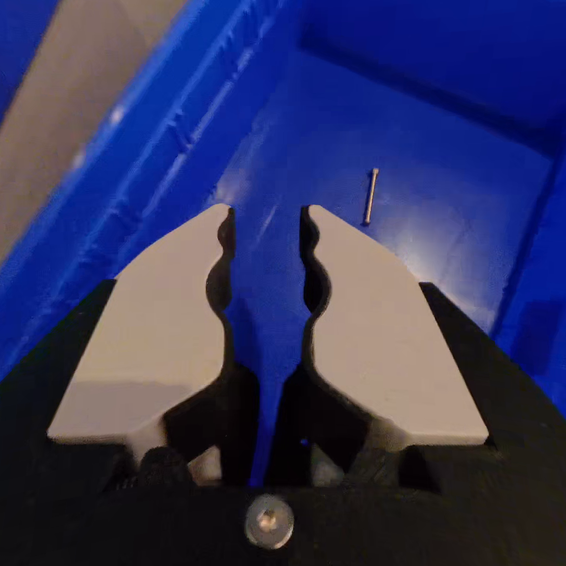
Does the surface at (x=296, y=389) fall at a range of less than 4 inches from the camera?
=> No.
Let me know the depth of the surface at (x=382, y=182). Use inches.
=> 9.8
Measure the surface at (x=470, y=180) to the surface at (x=296, y=389), straight line. Use inches.
=> 6.4
Along the viewing direction, how far away is the surface at (x=381, y=374) in inches?
=> 3.0
